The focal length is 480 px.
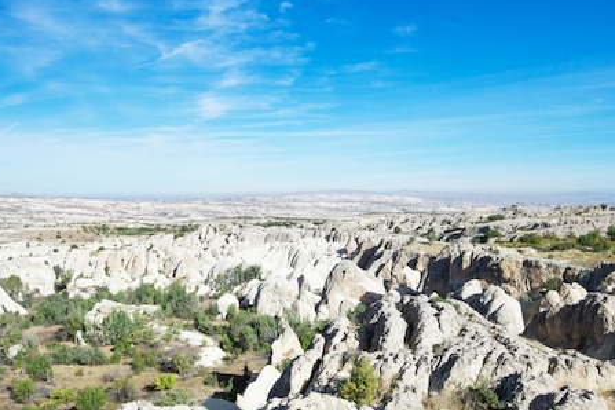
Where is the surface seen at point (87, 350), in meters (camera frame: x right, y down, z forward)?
(-14.37, 9.53, 31.30)

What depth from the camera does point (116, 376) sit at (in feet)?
92.2

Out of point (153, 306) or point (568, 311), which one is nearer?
point (568, 311)

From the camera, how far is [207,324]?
3803 centimetres

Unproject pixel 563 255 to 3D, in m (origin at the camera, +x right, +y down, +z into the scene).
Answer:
(19.47, 3.87, 35.96)

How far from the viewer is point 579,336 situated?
59.2 feet

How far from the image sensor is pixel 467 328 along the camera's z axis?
1654cm

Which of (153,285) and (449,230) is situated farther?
(449,230)

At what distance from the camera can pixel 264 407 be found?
12.1m

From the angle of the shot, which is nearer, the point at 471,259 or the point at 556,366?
the point at 556,366

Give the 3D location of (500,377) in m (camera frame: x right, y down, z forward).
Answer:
(4.69, 4.22, 11.36)

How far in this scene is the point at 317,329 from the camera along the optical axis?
31699 mm

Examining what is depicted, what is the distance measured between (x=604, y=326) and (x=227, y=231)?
65.8m

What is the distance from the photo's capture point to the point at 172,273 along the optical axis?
5920 centimetres

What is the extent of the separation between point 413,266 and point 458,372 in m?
31.9

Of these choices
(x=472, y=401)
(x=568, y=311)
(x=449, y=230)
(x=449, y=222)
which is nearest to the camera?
(x=472, y=401)

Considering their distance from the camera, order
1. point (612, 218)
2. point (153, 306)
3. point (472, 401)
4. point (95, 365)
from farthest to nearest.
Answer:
1. point (612, 218)
2. point (153, 306)
3. point (95, 365)
4. point (472, 401)

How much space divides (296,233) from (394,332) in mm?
53112

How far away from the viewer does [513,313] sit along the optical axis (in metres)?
24.0

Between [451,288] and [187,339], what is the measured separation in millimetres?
20277

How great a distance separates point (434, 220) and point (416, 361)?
221 ft

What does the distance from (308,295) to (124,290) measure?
21964 mm

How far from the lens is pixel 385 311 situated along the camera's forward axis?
61.6 ft
